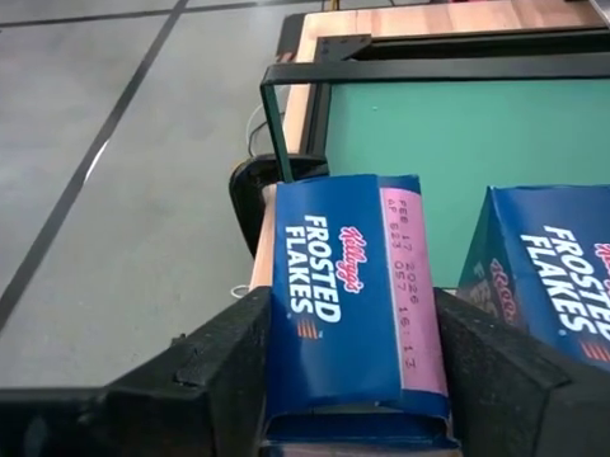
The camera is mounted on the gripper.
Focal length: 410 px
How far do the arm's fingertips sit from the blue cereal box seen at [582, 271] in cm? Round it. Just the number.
6
